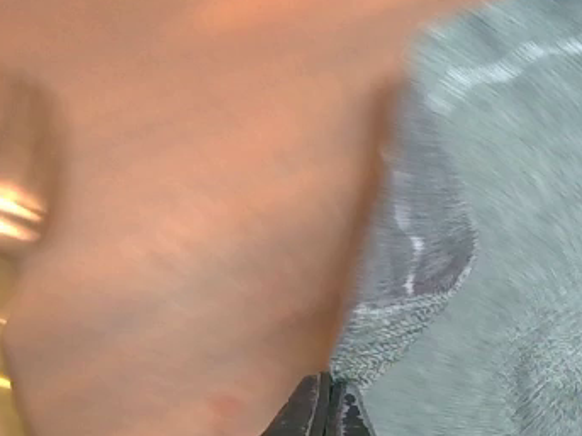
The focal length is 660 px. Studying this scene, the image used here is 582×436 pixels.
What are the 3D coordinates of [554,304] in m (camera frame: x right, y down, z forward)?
(0.093, 0.030, 0.225)

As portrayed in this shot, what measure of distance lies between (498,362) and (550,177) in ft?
0.22

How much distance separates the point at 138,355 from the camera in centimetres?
23.5

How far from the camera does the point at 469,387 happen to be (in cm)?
22.5

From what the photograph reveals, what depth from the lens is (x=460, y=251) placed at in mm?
222

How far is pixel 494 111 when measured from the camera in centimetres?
22.6

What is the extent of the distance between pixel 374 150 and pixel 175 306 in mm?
88

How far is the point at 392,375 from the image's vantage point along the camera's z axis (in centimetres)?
22.4

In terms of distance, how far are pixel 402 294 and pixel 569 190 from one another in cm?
7.0

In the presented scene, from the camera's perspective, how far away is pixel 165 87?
23.6 centimetres

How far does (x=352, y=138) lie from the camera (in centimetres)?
23.4

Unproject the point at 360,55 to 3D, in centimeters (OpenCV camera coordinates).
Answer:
(2.5, -5.6, 23.4)

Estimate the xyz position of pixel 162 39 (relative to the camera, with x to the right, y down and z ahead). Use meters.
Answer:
(-0.043, -0.060, 0.237)

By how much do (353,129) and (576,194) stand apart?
0.267 ft

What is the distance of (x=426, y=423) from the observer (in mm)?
224

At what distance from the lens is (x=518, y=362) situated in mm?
225

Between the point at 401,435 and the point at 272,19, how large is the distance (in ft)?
0.49

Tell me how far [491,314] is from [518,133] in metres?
0.06
